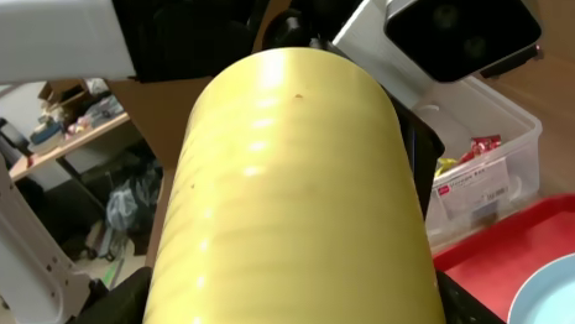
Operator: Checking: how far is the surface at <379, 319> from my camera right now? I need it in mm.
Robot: around 66mm
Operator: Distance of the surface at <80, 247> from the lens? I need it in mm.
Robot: around 2389mm
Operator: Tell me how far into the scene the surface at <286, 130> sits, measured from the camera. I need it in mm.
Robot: around 84mm
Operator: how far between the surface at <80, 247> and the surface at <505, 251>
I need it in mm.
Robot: around 2473mm
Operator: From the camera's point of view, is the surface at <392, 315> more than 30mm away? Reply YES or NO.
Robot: YES
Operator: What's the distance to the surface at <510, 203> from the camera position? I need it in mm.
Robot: around 471mm
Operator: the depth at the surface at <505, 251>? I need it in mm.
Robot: around 431mm
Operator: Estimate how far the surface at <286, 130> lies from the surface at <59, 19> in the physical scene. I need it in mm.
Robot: around 207mm
